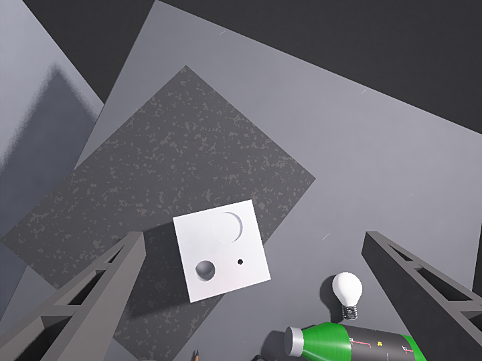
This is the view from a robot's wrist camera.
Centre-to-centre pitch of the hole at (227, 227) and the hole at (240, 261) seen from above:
4 centimetres
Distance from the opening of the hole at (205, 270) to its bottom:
4 centimetres
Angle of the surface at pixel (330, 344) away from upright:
56°
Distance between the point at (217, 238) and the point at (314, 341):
17 centimetres
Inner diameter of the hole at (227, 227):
3 centimetres
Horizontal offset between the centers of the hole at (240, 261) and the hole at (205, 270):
4 centimetres
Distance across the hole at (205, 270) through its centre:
2 centimetres
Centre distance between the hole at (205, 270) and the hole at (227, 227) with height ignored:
5 centimetres
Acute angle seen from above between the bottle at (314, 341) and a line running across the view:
11°
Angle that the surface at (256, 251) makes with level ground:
0°
